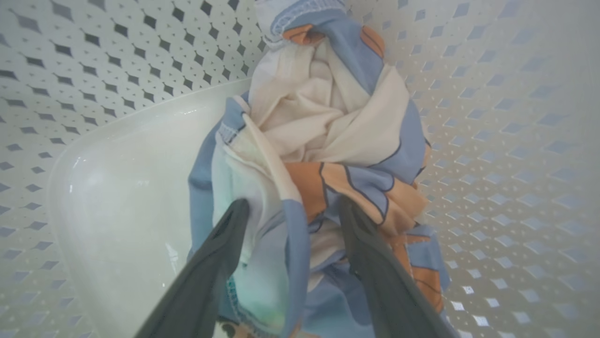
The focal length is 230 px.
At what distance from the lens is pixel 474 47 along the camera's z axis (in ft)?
0.336

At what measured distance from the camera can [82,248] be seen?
14.2cm

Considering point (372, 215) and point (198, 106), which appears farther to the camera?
point (198, 106)

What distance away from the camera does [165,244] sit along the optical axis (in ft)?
0.499

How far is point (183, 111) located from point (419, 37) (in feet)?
0.478

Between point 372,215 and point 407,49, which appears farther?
point 407,49

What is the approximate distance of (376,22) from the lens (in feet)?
0.412

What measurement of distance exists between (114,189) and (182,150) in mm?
50

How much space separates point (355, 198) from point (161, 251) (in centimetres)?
13.8

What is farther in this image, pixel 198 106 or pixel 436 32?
pixel 198 106

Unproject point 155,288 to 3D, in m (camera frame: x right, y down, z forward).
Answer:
(-0.095, 0.083, 0.151)

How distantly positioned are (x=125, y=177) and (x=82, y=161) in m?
0.026

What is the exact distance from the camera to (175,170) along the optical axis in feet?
0.504

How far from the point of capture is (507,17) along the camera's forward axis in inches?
3.40

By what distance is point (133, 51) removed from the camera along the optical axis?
0.101 metres

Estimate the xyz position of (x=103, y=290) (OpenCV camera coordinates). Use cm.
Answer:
(-12.7, 8.3, 14.5)

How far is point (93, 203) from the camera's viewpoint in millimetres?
145

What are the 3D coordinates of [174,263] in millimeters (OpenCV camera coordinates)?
(-83, 67, 153)

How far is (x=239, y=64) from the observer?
136 millimetres

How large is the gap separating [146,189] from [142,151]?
0.025 meters

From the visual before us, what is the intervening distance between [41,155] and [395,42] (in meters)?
0.211
